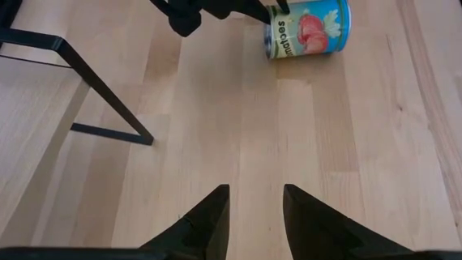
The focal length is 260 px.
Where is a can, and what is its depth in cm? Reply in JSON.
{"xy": [308, 31], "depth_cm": 32.1}
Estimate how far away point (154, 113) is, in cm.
35.4
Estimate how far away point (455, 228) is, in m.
0.279
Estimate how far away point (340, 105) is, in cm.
34.2
